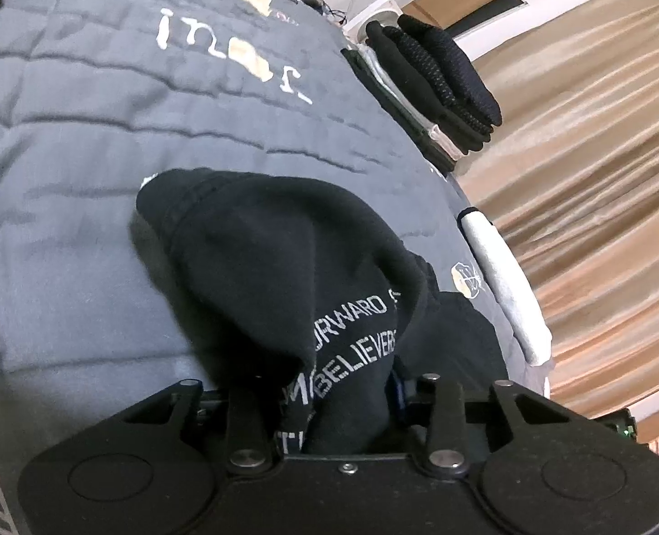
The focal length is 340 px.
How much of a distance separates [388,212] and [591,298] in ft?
4.367

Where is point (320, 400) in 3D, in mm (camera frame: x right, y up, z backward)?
(-3, -40, -97)

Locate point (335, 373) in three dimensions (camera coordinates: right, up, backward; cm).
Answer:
(0.2, -3.2, -10.0)

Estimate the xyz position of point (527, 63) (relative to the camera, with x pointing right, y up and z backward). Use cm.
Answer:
(96.0, 103.0, -124.7)

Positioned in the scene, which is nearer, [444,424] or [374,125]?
[444,424]

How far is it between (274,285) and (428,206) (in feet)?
1.401

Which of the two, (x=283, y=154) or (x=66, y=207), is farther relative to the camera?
(x=283, y=154)

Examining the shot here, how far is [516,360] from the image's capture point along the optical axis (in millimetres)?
458

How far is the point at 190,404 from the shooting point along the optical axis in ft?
0.258

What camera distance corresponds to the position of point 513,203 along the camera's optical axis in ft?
4.444

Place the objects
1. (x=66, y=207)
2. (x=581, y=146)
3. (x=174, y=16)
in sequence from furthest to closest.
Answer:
(x=581, y=146) → (x=174, y=16) → (x=66, y=207)

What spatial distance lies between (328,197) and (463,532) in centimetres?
10.3

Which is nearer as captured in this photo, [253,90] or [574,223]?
[253,90]

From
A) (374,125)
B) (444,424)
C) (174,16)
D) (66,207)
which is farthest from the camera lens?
(374,125)

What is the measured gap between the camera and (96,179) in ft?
0.348

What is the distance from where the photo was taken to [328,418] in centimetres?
9.5

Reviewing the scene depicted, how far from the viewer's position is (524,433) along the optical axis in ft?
0.195

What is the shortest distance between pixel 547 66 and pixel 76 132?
6.038ft

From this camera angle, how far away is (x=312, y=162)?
0.267 metres

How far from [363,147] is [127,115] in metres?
0.301

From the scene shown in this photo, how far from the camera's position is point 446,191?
676mm

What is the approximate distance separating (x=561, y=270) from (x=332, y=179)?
1.367m

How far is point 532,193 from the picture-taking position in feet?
4.246
